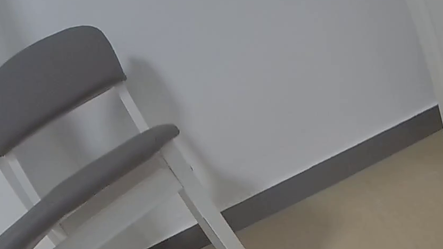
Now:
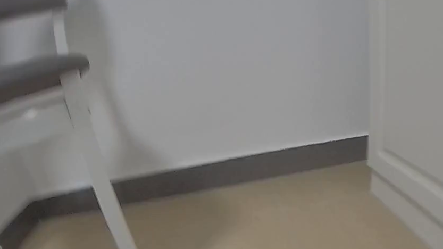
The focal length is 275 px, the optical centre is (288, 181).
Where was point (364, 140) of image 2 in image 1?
[435, 112]
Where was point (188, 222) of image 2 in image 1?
[293, 234]
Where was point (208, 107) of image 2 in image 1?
[281, 126]
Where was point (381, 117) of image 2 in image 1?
out of view
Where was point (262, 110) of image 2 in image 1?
[331, 113]
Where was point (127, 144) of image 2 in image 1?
[217, 179]
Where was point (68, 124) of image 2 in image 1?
[179, 186]
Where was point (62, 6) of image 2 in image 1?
[122, 79]
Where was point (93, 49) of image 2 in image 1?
[161, 107]
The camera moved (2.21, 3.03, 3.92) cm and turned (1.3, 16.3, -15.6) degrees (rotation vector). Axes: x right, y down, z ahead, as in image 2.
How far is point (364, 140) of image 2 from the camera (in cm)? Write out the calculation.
In image 1: (435, 112)
Lens distortion: too large to triangulate
Estimated depth ≈ 93.8 cm
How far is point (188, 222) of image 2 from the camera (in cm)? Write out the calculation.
In image 1: (293, 234)
Lens distortion: small
Corrected for the turn = (293, 234) rotated by (-1.3, -16.3, 15.6) degrees = (197, 231)
Disparity in x = 197 − 188 = 9 px, too small to triangulate
Estimated depth ≈ 71.1 cm
